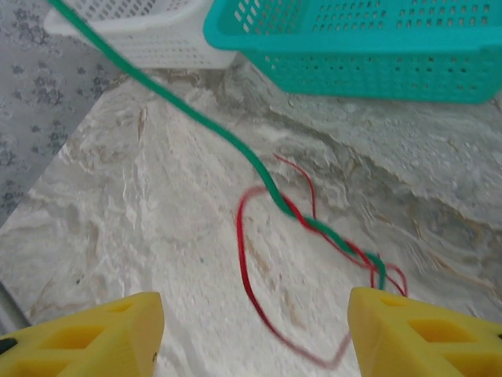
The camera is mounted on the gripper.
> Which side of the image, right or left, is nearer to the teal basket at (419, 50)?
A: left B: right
B
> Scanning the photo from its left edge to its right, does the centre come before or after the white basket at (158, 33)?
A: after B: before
A
